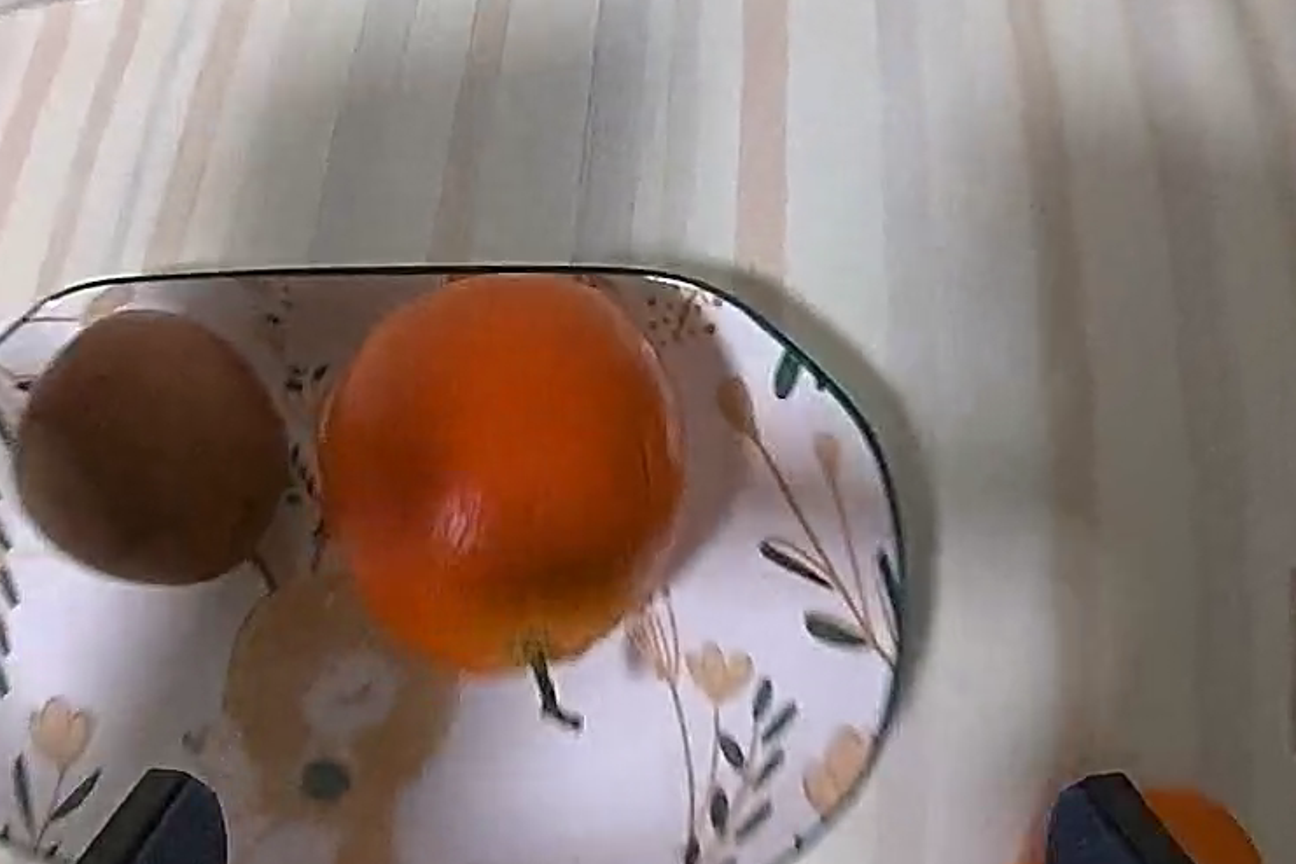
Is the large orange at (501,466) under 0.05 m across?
Nope.
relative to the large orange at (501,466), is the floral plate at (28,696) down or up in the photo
Down.
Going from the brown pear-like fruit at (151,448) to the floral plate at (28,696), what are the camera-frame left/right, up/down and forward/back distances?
Left 0.062 m, then down 0.066 m, then forward 0.043 m.
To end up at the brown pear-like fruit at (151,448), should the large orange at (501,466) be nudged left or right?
Left.
